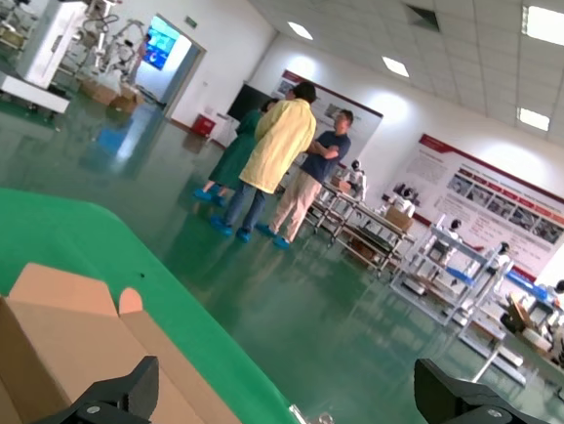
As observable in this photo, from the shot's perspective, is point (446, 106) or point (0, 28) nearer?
point (0, 28)

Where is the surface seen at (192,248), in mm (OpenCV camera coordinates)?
(-620, 254, 2645)

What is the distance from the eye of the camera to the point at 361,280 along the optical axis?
418.2 cm

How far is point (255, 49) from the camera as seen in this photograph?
19.719ft

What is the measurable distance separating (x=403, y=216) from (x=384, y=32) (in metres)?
2.283

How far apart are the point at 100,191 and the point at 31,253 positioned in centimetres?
234.4

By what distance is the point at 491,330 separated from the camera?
4.282 meters

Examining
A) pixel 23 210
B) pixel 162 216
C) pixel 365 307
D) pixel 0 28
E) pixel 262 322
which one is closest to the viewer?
pixel 23 210

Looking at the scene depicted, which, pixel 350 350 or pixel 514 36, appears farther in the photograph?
pixel 514 36

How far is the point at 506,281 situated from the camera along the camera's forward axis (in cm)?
442.3

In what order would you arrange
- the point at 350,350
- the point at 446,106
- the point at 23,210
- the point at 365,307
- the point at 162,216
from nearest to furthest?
1. the point at 23,210
2. the point at 350,350
3. the point at 162,216
4. the point at 365,307
5. the point at 446,106

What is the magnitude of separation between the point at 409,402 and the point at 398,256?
263.7 cm

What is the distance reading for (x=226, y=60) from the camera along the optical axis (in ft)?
19.422

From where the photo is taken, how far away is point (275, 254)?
11.500 ft

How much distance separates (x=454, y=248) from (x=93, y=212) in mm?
4637

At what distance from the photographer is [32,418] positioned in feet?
1.065

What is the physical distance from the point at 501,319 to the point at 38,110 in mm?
4422

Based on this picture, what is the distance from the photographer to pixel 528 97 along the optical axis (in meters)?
4.379

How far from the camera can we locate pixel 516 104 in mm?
4648

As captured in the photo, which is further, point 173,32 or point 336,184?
point 173,32

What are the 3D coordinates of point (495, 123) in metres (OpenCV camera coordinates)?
(2.950, -1.223, 5.309)

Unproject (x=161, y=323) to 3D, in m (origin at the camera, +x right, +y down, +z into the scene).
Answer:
(-0.180, 0.167, 0.566)

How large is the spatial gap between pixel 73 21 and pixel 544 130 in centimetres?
554.4
